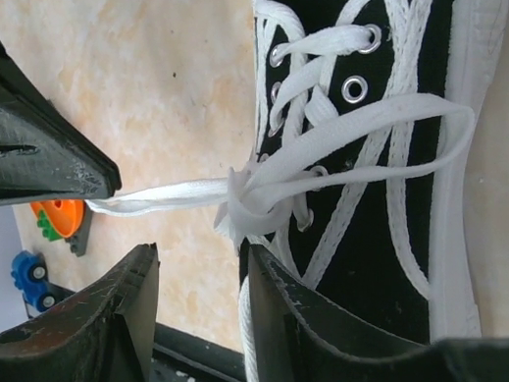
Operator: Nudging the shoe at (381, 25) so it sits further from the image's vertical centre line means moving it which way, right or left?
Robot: right
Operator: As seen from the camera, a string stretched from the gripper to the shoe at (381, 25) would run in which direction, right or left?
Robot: right
